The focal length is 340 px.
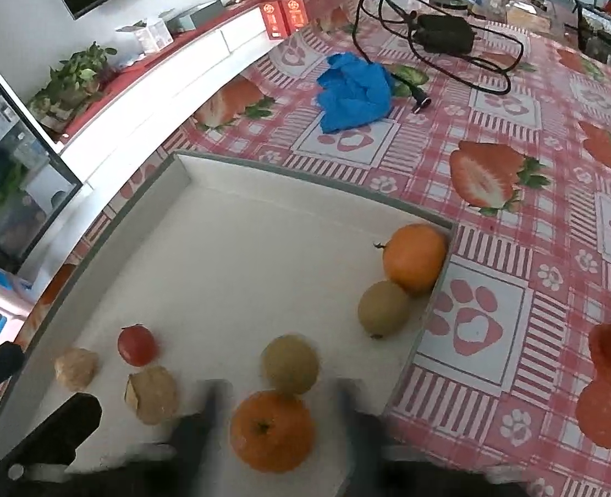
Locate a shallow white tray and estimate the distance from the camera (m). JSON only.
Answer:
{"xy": [220, 167], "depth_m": 0.231}

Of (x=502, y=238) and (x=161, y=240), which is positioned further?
(x=161, y=240)

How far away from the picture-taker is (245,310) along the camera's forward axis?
0.619 ft

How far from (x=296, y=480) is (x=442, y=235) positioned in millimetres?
139

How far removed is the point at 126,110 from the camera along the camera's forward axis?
132.5 cm

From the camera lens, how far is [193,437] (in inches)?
3.05

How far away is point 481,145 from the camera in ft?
0.802

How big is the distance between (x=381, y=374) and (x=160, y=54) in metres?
1.778

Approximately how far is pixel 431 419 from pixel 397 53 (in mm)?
404

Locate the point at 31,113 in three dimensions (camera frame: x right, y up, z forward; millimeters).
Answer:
(-1150, 654, 1031)

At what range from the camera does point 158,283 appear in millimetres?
212

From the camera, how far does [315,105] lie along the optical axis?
31.1 cm

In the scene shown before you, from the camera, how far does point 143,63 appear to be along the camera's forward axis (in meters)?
1.369

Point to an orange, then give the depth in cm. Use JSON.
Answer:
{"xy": [272, 438], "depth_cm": 11.9}

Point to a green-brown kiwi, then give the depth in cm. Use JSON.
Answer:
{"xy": [291, 365], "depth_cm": 13.5}

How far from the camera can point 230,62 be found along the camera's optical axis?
176.2 cm

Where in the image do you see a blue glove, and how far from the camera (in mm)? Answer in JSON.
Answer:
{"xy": [356, 89], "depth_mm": 300}

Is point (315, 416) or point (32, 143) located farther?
point (32, 143)

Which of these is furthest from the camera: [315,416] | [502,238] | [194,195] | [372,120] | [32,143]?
[32,143]

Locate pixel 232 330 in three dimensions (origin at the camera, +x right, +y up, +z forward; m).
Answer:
(-0.041, -0.045, 0.182)

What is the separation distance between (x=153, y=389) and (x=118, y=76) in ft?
5.848
